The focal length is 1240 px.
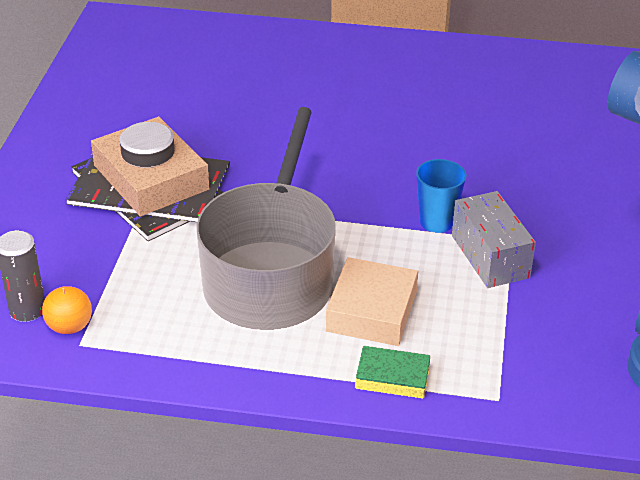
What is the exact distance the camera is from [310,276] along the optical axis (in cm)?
174.7

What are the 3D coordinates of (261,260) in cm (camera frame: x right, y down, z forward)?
(-8.9, 3.1, 189.4)

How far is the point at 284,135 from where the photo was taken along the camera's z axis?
215.3 centimetres

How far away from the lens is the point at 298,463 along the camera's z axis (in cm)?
270.4

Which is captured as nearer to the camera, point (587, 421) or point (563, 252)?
point (587, 421)

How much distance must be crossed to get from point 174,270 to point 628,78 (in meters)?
0.719

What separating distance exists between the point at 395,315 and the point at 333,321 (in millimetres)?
89

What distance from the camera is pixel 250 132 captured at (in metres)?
2.159

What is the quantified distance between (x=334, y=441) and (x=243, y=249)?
0.956 metres

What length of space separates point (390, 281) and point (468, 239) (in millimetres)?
161

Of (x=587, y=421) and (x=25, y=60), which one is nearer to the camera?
(x=587, y=421)

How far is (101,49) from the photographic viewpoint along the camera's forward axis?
7.752ft

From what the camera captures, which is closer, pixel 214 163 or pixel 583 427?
pixel 583 427

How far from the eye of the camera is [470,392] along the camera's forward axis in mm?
1695

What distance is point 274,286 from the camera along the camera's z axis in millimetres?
1728

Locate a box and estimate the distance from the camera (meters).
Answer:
(372, 301), 1.768 meters

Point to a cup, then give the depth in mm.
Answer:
[439,193], 1891 mm

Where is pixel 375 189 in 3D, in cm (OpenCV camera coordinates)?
(9.1, -8.3, 203.9)

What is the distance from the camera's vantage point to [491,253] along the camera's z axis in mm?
1812
